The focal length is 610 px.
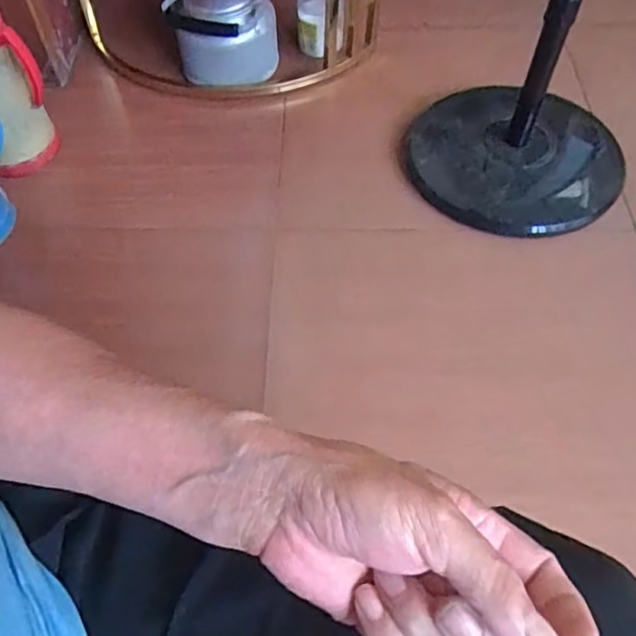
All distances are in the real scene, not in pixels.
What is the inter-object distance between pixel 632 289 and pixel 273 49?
78.4cm

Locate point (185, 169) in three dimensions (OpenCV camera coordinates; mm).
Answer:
(-264, -296, 1147)

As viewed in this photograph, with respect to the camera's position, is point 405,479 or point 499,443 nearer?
point 405,479

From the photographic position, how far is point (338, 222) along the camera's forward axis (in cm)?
105.0

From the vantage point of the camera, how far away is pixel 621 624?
355 millimetres

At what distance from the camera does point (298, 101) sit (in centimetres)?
123.6

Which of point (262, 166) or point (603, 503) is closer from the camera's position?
point (603, 503)

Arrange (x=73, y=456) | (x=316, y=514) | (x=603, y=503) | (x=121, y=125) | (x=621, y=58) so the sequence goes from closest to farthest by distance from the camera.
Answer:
(x=316, y=514) → (x=73, y=456) → (x=603, y=503) → (x=121, y=125) → (x=621, y=58)

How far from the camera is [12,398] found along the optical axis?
0.305 meters

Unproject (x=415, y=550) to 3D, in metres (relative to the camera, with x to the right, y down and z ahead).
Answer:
(0.039, 0.097, 0.274)

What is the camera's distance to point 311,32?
1242 millimetres

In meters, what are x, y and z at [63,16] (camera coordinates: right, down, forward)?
(-0.551, -0.652, 1.194)

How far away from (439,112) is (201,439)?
1009mm

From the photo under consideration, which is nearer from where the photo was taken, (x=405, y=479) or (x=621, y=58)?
(x=405, y=479)

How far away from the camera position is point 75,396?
0.304 m

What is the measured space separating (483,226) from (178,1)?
75.4cm

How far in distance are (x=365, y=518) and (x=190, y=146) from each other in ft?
3.391

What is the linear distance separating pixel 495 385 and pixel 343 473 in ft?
2.289

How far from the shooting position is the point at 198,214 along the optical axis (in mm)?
1106

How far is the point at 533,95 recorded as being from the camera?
102.6 cm

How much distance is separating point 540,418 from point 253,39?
83.9 centimetres

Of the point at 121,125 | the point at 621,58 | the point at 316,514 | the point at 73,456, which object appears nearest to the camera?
the point at 316,514

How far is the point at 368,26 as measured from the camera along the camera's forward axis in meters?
1.283
